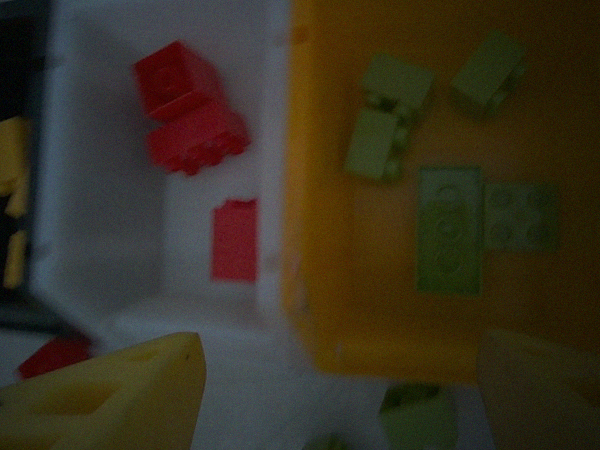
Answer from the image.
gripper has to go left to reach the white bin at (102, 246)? yes
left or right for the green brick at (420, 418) right
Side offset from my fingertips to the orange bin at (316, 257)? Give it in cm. 0.8 centimetres to the left
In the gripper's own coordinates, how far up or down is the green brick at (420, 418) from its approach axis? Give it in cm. 10.1 centimetres down
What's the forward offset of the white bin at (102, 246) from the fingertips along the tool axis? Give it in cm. 11.3 centimetres
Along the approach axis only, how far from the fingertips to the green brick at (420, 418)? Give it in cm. 5.6 centimetres
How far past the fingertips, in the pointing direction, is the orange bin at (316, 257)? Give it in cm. 7.3 centimetres
